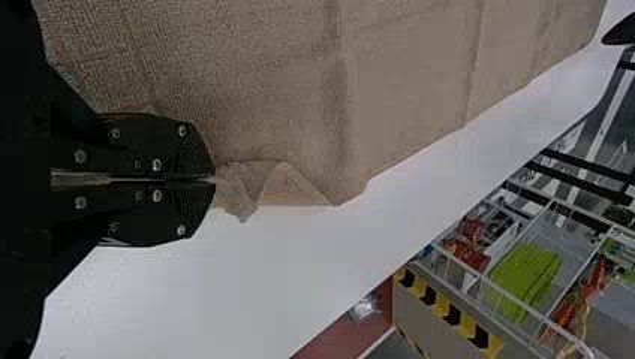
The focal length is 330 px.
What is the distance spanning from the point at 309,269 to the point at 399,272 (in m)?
2.209

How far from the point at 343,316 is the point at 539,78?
2132 mm

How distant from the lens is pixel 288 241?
33.7cm

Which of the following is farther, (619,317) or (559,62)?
(619,317)

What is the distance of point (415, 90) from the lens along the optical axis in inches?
14.35

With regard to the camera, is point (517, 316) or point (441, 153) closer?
point (441, 153)

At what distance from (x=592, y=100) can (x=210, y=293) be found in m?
0.951

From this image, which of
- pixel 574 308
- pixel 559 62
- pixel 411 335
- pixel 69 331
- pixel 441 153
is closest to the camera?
pixel 69 331

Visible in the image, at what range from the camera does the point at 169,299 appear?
0.279 m

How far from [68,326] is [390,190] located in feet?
1.106

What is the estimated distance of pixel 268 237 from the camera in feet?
1.047

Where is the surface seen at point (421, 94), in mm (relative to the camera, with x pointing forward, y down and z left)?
(373, -96, -114)

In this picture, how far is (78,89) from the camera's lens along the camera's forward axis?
0.185 m

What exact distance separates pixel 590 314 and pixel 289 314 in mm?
2435

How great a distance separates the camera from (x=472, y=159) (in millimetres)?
518

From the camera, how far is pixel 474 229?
172.8cm

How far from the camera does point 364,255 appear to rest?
0.431 meters

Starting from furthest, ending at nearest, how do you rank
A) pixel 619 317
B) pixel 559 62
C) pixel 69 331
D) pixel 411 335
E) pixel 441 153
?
pixel 411 335 > pixel 619 317 > pixel 559 62 > pixel 441 153 > pixel 69 331

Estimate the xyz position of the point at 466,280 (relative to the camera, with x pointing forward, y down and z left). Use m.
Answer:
(2.052, 0.651, -0.914)

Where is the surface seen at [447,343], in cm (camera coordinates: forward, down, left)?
(225.3, 115.5, -87.0)

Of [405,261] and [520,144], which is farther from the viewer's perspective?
[520,144]

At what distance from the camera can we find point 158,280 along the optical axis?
26.4cm

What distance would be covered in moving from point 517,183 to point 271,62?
209.6 centimetres
